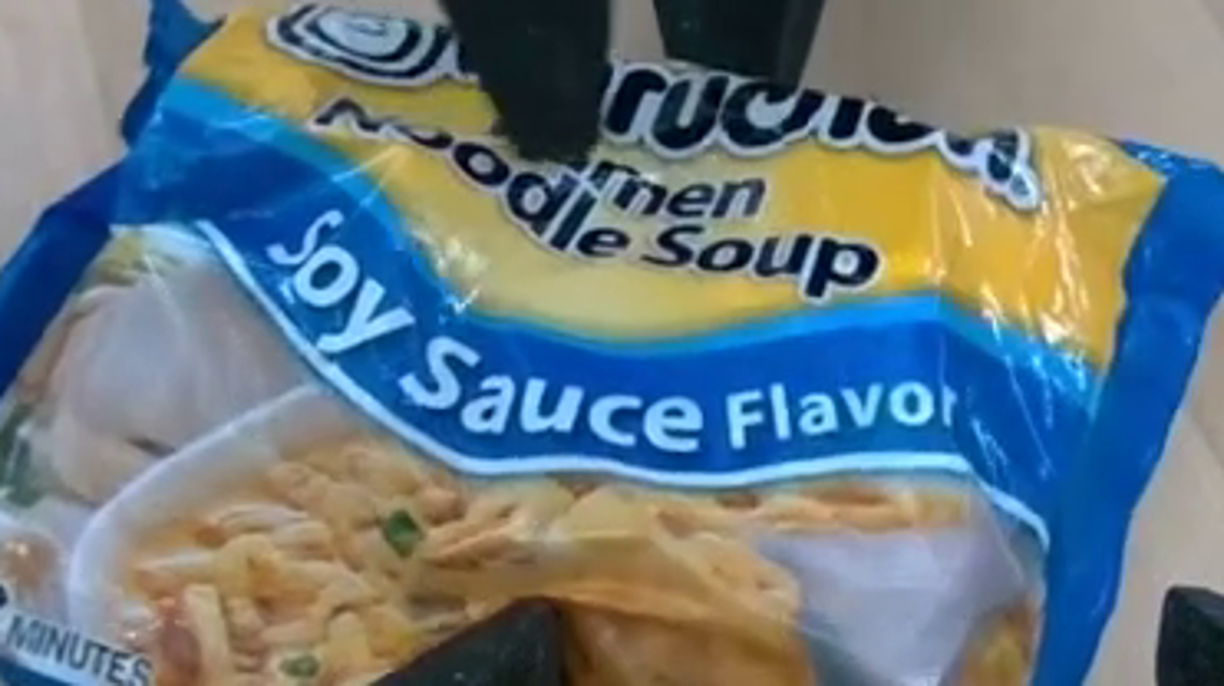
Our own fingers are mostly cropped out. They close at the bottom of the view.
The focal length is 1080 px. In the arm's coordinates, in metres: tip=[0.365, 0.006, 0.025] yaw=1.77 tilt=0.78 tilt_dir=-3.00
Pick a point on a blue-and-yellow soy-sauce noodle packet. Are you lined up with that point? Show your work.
Blue-and-yellow soy-sauce noodle packet: pixel (592, 509)
Going straight down, the gripper lands at: (858, 656)
Gap right in the image ≈ -0.027 m
Gap up in the image ≈ 0.014 m
Image right, in the arm's axes = (cos(yaw), sin(yaw)) = (cos(1.77), sin(1.77)) = (-0.198, 0.980)
Image up, in the arm's axes = (-sin(yaw), cos(yaw)) = (-0.980, -0.198)
Move = gap right × image right + gap up × image up = -0.027 × (-0.198, 0.980) + 0.014 × (-0.980, -0.198) = (-0.008, -0.029) m
Target = tip + move = (0.365, 0.006) + (-0.008, -0.029) = (0.357, -0.023) m
Distance to move = √((-0.008)² + (-0.029)²) = 0.030 m
Lined up (within 0.02 m)? 0.030 ≥ 0.02, so no
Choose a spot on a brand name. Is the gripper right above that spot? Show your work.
Brand name: pixel (687, 136)
Going straight down, the gripper lands at: (858, 656)
Gap right in the image ≈ -0.018 m
Gap up in the image ≈ 0.061 m
Image right, in the arm's axes = (cos(yaw), sin(yaw)) = (cos(1.77), sin(1.77)) = (-0.198, 0.980)
Image up, in the arm's axes = (-sin(yaw), cos(yaw)) = (-0.980, -0.198)
Move = gap right × image right + gap up × image up = -0.018 × (-0.198, 0.980) + 0.061 × (-0.980, -0.198) = (-0.056, -0.030) m
Target = tip + move = (0.365, 0.006) + (-0.056, -0.030) = (0.309, -0.024) m
Distance to move = √((-0.056)² + (-0.030)²) = 0.064 m
Lined up (within 0.02 m)? 0.064 ≥ 0.02, so no
